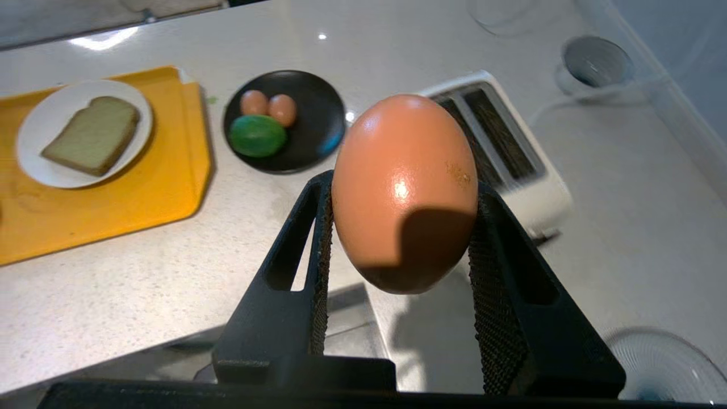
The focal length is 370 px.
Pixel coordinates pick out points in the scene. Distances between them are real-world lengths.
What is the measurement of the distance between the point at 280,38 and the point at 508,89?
0.433 meters

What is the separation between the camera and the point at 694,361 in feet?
1.565

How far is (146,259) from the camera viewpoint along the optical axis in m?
0.523

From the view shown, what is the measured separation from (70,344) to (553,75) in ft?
2.874

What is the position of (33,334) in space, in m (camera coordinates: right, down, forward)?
(-0.443, 0.170, 0.481)

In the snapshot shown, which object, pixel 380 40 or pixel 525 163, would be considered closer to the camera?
pixel 525 163

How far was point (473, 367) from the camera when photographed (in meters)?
0.478

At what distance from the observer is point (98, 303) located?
0.498 m

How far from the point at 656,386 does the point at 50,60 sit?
1.089 meters

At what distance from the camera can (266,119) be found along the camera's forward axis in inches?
21.54

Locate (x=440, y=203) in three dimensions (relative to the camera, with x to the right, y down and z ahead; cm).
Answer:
(1.9, -0.1, 9.1)

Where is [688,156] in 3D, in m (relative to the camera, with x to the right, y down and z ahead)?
(0.536, -0.084, 0.598)

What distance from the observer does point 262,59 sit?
66.6 cm

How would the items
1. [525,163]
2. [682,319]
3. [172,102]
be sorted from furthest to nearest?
[172,102]
[682,319]
[525,163]

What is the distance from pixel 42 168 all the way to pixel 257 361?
2.299 ft

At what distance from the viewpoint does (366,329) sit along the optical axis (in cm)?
49.5

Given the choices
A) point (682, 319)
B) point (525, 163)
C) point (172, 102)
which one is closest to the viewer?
point (525, 163)

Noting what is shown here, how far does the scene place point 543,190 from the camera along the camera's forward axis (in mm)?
411

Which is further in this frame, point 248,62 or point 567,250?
point 248,62

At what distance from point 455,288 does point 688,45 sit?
52.1cm

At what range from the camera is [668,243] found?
21.72 inches

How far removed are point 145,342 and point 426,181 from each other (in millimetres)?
531
